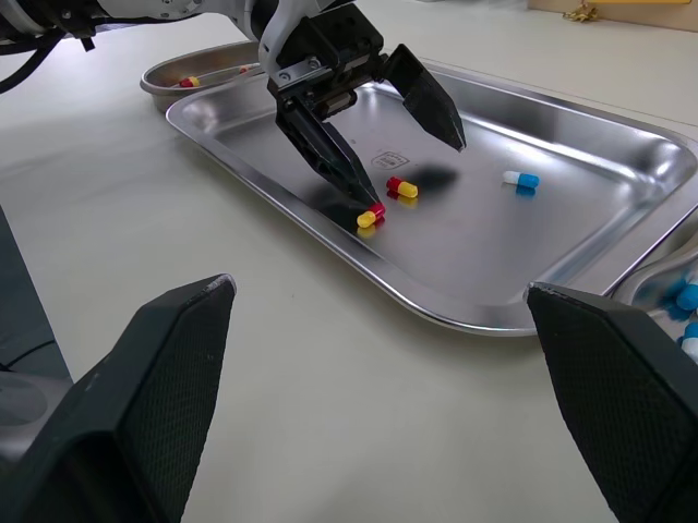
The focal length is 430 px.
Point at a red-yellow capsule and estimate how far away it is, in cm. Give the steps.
Location: (398, 185)
Edges: (387, 181), (418, 194)
Apparent size = sqrt((418 - 387)^2 + (194 - 181)^2) = 34 px
Physical size: about 2.0 cm
Distance from the camera = focal length * physical size / apparent size = 430 * 2.0 / 34 = 25.3 cm
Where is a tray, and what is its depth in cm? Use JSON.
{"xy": [456, 253], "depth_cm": 20.5}
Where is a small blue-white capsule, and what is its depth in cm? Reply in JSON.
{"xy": [517, 179], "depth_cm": 24.7}
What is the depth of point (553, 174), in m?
0.255
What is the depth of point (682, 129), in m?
0.292
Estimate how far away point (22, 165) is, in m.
0.305
